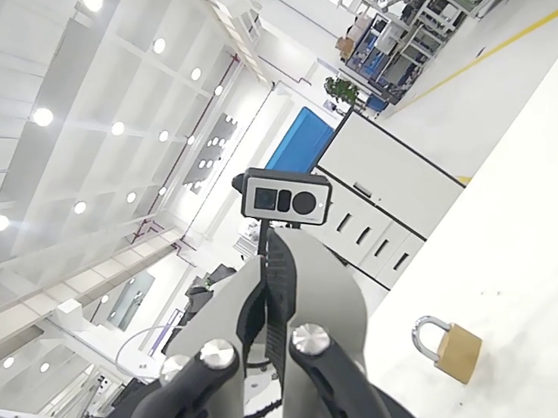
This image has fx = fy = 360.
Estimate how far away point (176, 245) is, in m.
6.62
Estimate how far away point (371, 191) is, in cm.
205.6
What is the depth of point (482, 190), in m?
0.47
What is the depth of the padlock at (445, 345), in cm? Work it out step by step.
Actual size ≈ 4.2 cm
Opposite edges: (434, 365), (457, 325)
Size in the image = √((457 − 434)² + (365 − 325)²) = 46 px
Distance from the camera = focal length × actual size ÷ size in the image = 360 × 4.2 ÷ 46 = 32.9 cm
